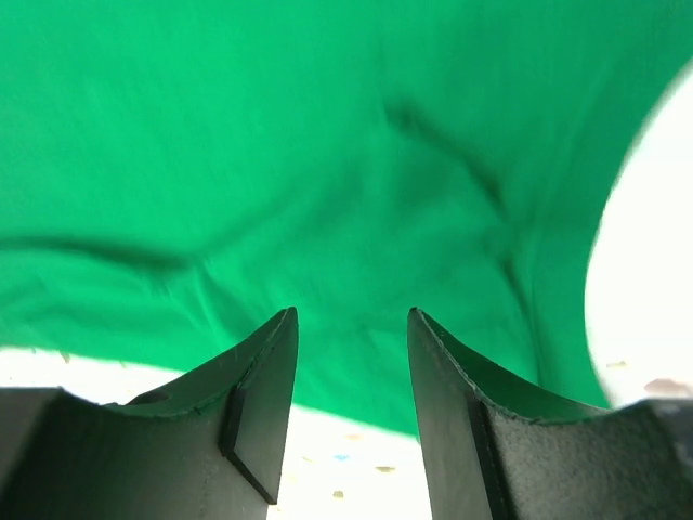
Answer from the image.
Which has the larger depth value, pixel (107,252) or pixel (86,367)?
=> Pixel (86,367).
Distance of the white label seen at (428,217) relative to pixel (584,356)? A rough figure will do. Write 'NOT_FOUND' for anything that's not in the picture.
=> NOT_FOUND
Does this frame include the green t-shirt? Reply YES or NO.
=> YES.
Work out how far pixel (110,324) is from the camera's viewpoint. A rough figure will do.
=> The camera is 32 cm from pixel (110,324).
